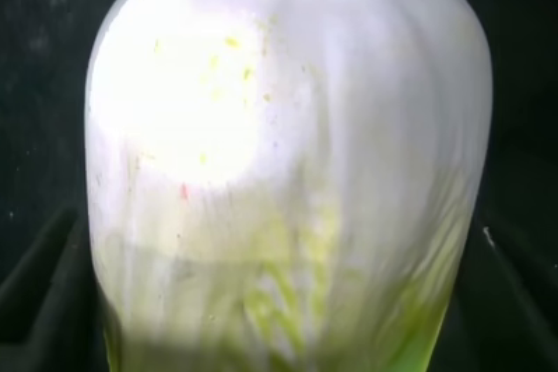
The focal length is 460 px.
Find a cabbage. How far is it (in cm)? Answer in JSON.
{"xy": [285, 179], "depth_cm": 7.4}
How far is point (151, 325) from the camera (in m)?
0.08
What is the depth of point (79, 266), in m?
0.09
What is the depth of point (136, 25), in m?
0.08
